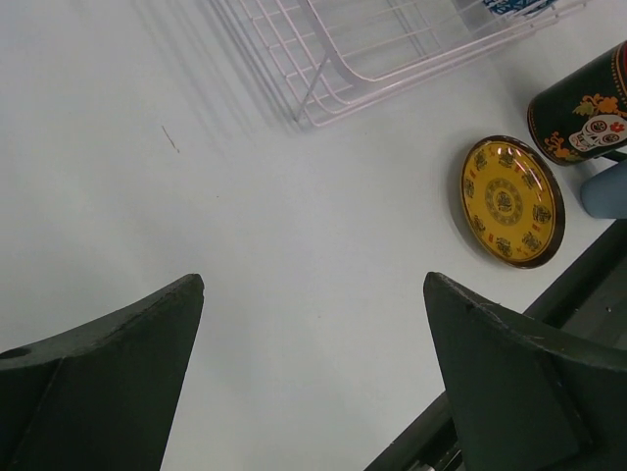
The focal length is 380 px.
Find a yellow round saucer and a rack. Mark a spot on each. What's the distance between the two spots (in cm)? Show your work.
Yellow round saucer: at (512, 201), depth ≈ 43.3 cm
Rack: at (334, 56), depth ≈ 24.5 cm
Offset in the image plane ≈ 22.5 cm
Depth offset = 43.3 - 24.5 = 18.8 cm
Straight-line distance = √(offset in the image plane² + depth offset²) = √(22.5² + 18.8²) = 29.3 cm
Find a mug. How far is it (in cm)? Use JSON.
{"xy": [578, 118], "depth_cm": 42.4}
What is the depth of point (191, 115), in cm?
31.9
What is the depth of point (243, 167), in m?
0.327
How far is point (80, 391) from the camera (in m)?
0.076
